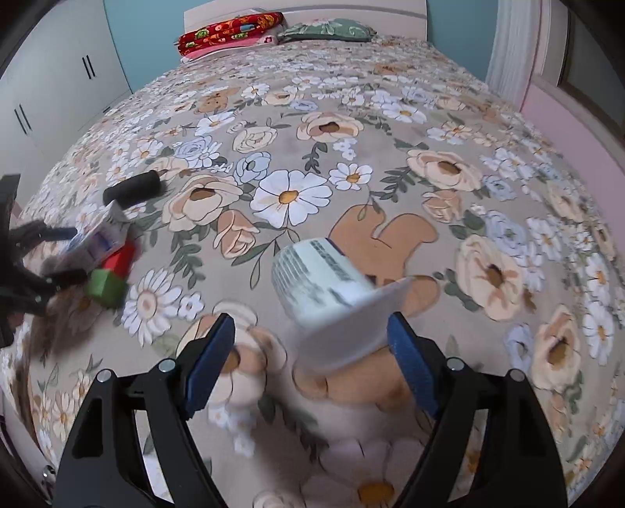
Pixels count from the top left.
### Depth comparison between pixel <465, 313> and pixel <359, 405>: which is farther? Return JSON.
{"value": "pixel <465, 313>"}

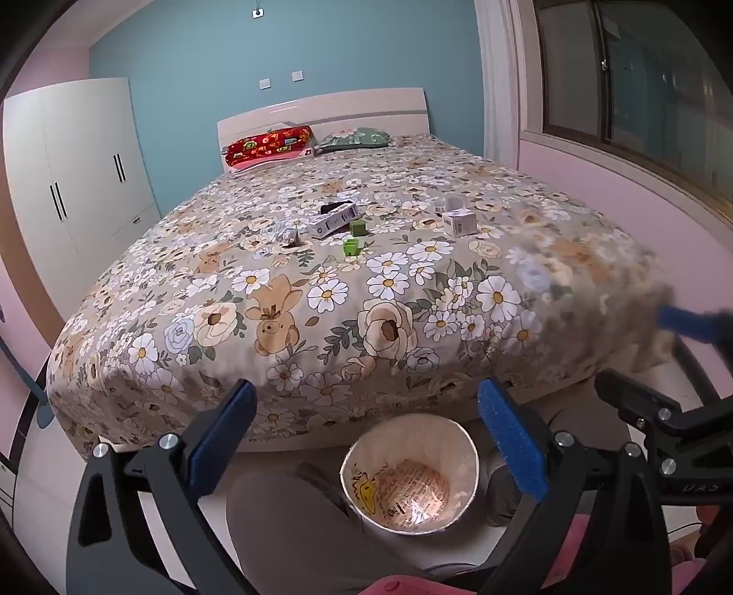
### Depth comparison between pixel <161, 407> and pixel <233, 501>: which is farther? Return JSON.
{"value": "pixel <161, 407>"}

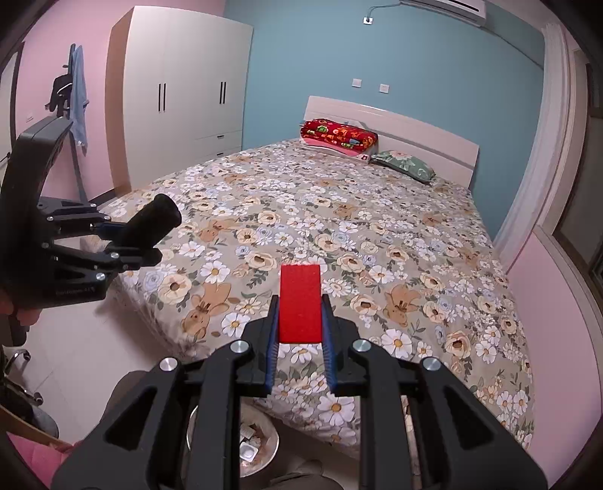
### Depth comparison between pixel <442, 189> and pixel <236, 169>: which is farther? Return JSON.
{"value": "pixel <442, 189>"}

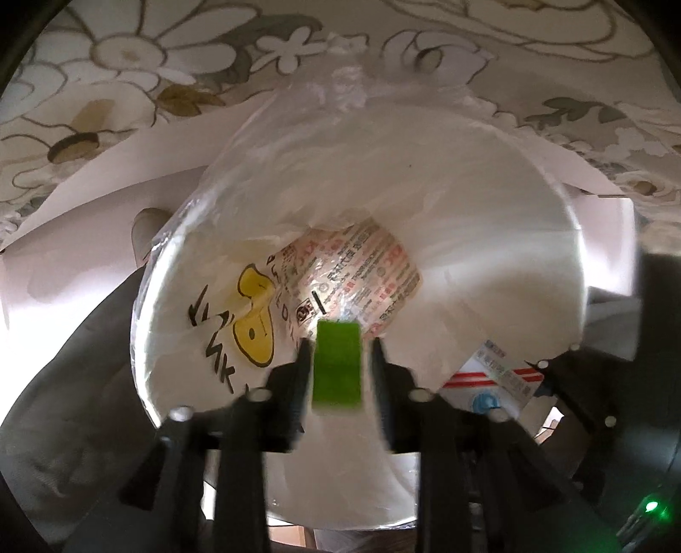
### Depth comparison between pixel <258, 199> and pixel <376, 71>: which is farther? Return JSON.
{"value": "pixel <258, 199>"}

